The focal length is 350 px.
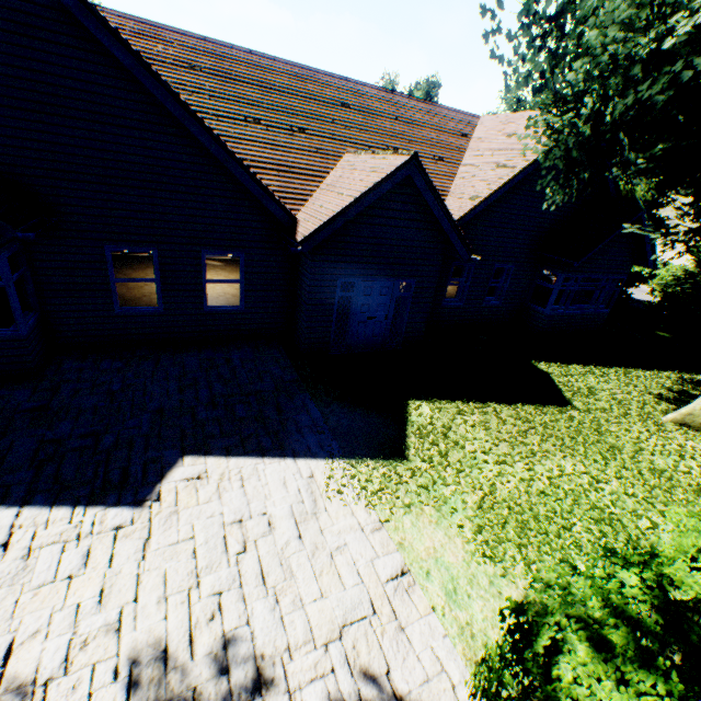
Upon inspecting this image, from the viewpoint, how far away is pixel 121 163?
7324mm

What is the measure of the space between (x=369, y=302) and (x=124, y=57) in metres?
7.17

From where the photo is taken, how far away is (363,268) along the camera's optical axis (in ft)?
31.2

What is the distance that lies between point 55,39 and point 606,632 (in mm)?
11020

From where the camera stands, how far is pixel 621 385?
11094mm

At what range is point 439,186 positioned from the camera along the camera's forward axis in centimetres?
1216

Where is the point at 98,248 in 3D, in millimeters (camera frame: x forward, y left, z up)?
(7820, 5633, 2285)

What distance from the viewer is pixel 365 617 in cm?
423

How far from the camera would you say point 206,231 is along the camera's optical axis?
8.56m

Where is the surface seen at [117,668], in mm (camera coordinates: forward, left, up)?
(3510, 2331, -3186)

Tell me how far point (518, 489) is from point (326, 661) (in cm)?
431

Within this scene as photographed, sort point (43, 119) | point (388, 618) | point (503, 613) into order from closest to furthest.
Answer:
point (503, 613)
point (388, 618)
point (43, 119)

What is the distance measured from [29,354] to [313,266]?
20.8 feet

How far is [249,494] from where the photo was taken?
18.2 ft

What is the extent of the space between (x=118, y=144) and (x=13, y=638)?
8.12 m

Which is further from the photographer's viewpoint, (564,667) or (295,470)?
(295,470)

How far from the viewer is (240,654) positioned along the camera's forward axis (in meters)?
3.75

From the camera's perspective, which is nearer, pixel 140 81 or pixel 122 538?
pixel 122 538

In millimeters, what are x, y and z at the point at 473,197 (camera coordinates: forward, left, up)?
(11180, -3930, 4874)

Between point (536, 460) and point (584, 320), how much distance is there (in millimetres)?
10616

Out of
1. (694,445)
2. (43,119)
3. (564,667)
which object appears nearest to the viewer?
(564,667)

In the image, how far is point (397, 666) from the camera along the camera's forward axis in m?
3.84

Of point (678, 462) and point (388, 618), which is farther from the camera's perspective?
point (678, 462)
